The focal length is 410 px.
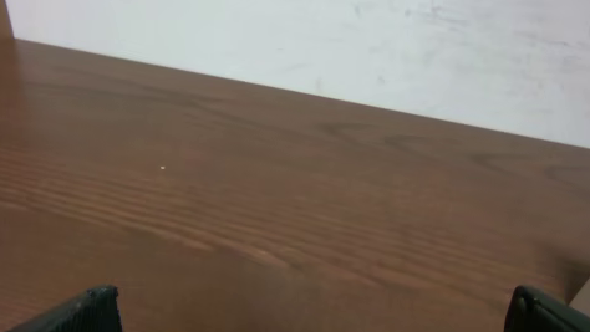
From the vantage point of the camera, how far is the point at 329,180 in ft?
1.408

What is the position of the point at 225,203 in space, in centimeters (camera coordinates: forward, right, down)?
(37.6, -6.4, 3.4)

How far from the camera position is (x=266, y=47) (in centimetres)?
57.9

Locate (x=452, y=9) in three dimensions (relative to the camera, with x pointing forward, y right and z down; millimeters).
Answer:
(509, 202, -201)

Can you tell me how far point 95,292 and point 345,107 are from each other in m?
0.524

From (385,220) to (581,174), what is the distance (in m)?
0.321

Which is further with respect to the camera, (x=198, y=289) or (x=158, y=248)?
(x=158, y=248)

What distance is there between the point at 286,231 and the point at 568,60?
44.7cm

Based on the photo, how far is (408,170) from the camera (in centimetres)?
46.5

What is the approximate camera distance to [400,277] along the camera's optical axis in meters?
0.326

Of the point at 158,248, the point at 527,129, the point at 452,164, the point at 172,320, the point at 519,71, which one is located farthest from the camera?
the point at 527,129

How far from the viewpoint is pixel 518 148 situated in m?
0.553

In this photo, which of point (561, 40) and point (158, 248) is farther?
point (561, 40)

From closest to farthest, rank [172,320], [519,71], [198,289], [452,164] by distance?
[172,320] → [198,289] → [452,164] → [519,71]

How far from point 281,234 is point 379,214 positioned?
0.102 metres

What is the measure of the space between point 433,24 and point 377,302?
382 millimetres

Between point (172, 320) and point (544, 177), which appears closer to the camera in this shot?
point (172, 320)

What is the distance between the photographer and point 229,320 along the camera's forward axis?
0.276 m

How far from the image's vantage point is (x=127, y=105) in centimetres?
50.9

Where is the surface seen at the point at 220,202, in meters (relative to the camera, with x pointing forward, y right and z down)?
(0.377, -0.068, 0.033)

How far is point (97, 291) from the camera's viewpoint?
0.295 feet

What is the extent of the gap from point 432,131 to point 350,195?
218mm

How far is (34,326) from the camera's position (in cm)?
7.3
